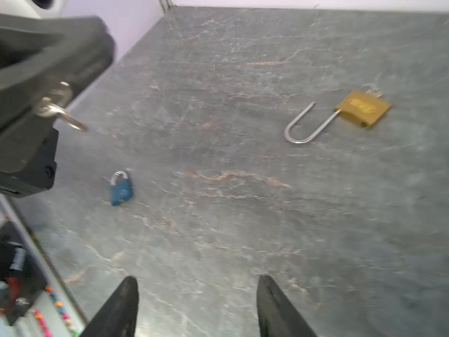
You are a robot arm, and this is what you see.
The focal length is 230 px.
(1) If the gripper needs to reach the brass padlock @ 363,107, does it go left or right from the camera's viewpoint? Format: JSON
Solution: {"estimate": "right"}
(2) Turning the picture a quarter turn counterclockwise, is the silvery key @ 57,102 then above or below the brass padlock @ 363,107? Format: JSON
Solution: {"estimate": "below"}
(3) Does the silvery key @ 57,102 fail to be nearer the lens than the brass padlock @ 363,107? Format: JSON
Solution: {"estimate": "no"}
